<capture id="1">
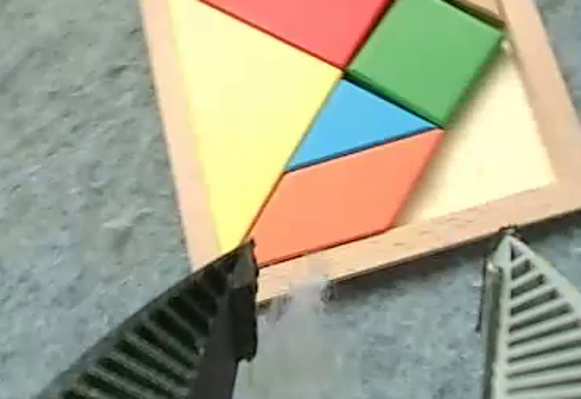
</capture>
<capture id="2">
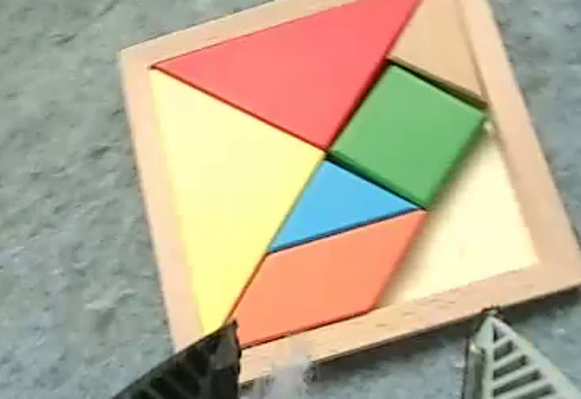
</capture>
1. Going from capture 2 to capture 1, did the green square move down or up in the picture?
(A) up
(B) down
A
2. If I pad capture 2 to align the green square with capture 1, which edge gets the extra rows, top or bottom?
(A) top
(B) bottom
B
